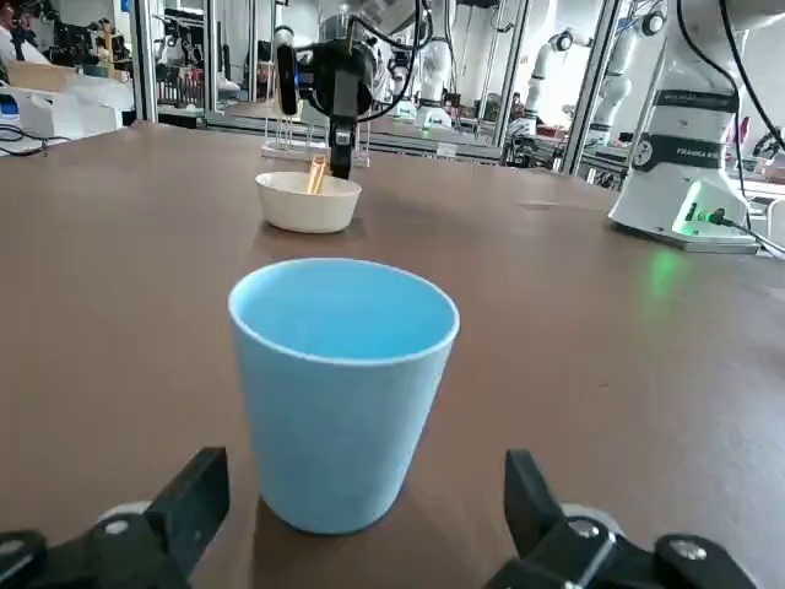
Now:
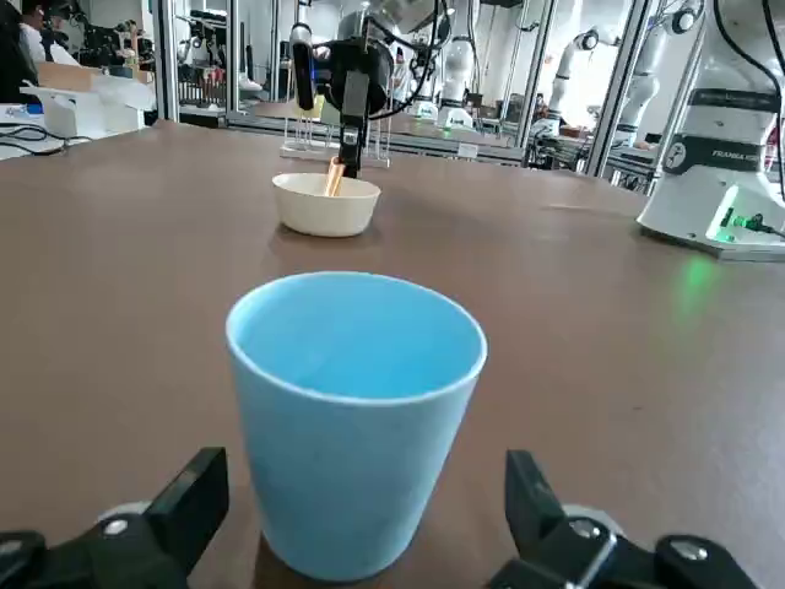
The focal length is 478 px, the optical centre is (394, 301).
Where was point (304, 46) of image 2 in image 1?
[288, 48]
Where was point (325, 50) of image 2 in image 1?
[307, 53]
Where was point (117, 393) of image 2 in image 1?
[117, 378]
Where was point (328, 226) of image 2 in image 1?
[311, 223]
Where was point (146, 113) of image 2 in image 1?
[124, 113]
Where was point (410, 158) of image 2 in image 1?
[389, 157]
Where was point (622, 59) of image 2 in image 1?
[594, 60]
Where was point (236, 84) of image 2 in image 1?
[214, 84]
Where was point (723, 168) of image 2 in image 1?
[687, 165]
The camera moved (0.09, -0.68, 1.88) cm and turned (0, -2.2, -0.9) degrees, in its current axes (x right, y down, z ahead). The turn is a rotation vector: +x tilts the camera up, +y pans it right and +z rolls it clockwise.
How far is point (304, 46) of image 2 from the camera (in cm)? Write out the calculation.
Same point in image 1: (288, 48)
Lens distortion: small
Corrected for the turn = (288, 48) rotated by (0, 2.2, 0.9) degrees = (311, 48)
Shift in x = 311 - 304 = 7 px, too small to triangulate
Depth by eye: about 56.1 cm
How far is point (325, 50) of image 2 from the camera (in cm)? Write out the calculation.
Same point in image 1: (307, 53)
Lens distortion: small
Corrected for the turn = (307, 53) rotated by (0, 2.2, 0.9) degrees = (330, 53)
Shift in x = 330 - 325 = 5 px, too small to triangulate
Depth by eye: about 58.7 cm
